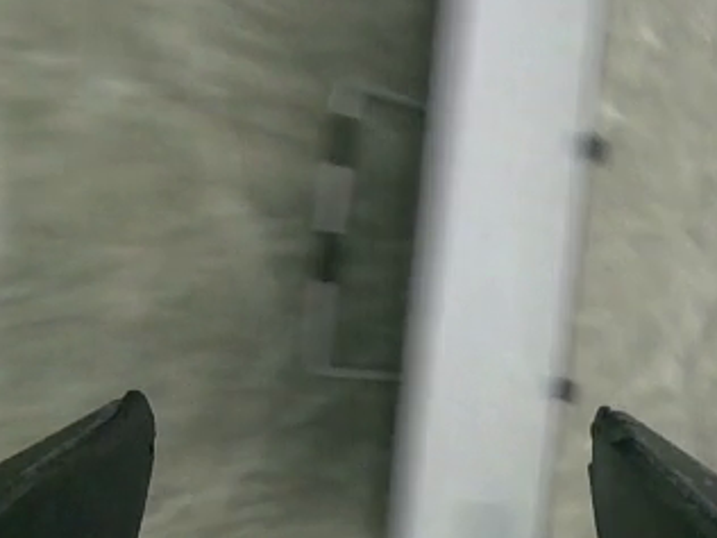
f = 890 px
From this vantage point, how far off is the point at 398,289?
Answer:
19.6 inches
What's the z-distance of the point at 602,511 from the camera?
Answer:
5.4 inches
Is the distance from the camera to the point at 618,505 greater than the distance to the point at 150,160? (yes/no)
Answer:
No
